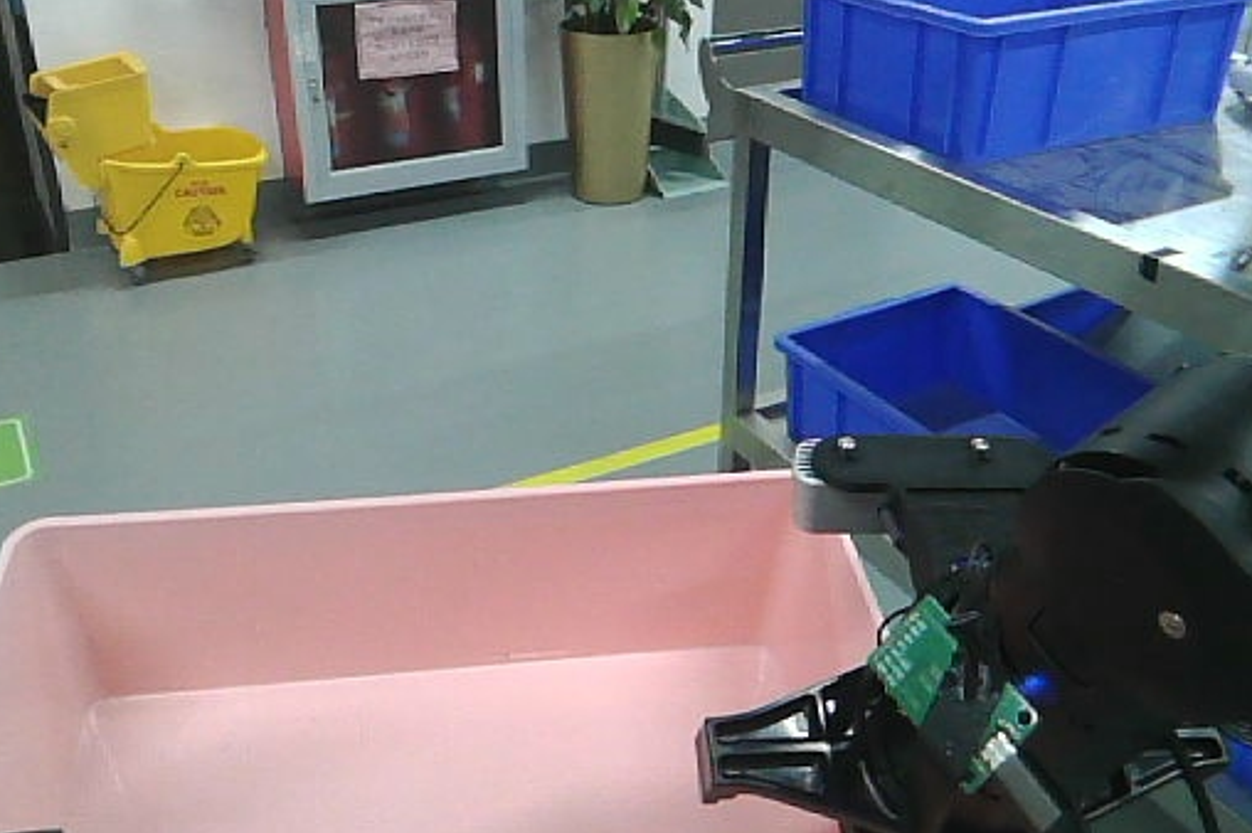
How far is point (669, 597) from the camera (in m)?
0.534
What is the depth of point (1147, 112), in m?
1.558
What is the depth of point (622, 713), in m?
0.526
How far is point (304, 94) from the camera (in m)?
3.271
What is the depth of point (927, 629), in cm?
31.7
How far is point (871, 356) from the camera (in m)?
1.818
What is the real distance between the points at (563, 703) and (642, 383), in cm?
217.7
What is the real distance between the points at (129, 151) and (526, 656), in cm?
301.1
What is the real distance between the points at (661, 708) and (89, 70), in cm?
324.2
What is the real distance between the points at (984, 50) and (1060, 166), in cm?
17.7
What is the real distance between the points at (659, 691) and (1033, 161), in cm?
108.1
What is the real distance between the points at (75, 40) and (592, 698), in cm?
330.3
